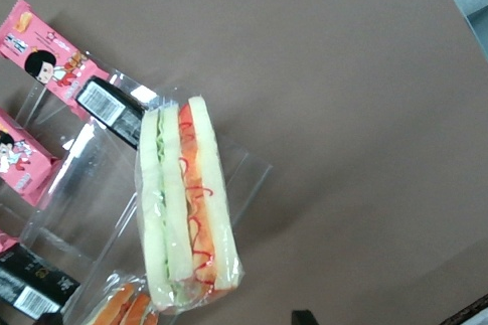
Would moving the gripper right in the camera's view bring it closer to the black packet at pixel 112,112?
no
If someone pokes the left side of the sandwich from the camera's perspective, does it slide farther or closer with respect to the black packet at pixel 112,112?
farther
